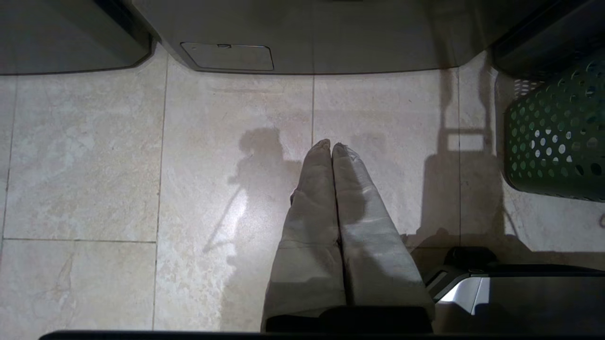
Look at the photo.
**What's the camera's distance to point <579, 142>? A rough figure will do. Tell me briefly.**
Estimated at 473 mm.

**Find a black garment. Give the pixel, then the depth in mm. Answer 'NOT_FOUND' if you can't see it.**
NOT_FOUND

